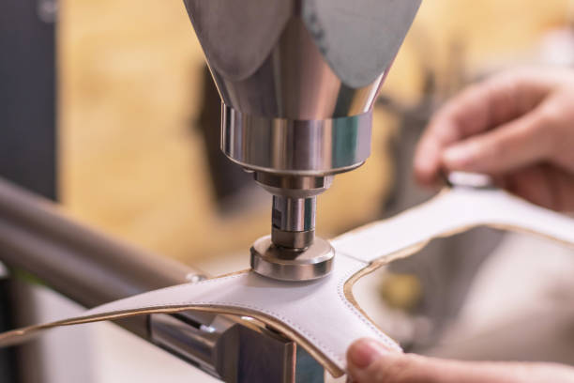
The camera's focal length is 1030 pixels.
[request] What's the camera depth reading for the chrome metal cylinder near <296, 143>?
[reply] Looks like 43.0 cm.
[request] From this vantage point, how far off is the metal shaft near <294, 222>?
[reply] Around 47.1 cm.
[request] How far does the spot at pixel <401, 224> lie from the point of view of this shot?
[reply] I'd estimate 55.7 cm.
[request] what depth is the spot at pixel <518, 134> at
[reply] 66.9 cm from the camera.
[request] Based on this photo, what's the distance between the chrome metal cylinder near <296, 143> and the metal shaft near <294, 222>?
[reply] Somewhere around 5.3 cm.
[request] What's the length of the vector from the spot at pixel <472, 157> to the spot at pixel <401, 224>?
[reply] Just about 12.8 cm.
